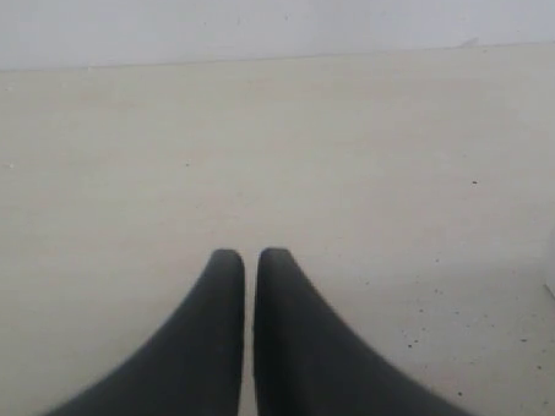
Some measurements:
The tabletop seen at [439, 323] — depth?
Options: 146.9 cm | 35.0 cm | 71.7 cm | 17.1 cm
35.0 cm
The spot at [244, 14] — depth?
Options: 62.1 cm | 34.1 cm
62.1 cm
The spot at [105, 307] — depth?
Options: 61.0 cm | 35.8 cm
35.8 cm
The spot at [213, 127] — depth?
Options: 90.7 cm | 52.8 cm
52.8 cm
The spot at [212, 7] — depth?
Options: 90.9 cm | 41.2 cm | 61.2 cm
61.2 cm
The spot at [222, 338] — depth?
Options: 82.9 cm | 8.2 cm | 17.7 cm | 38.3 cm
8.2 cm
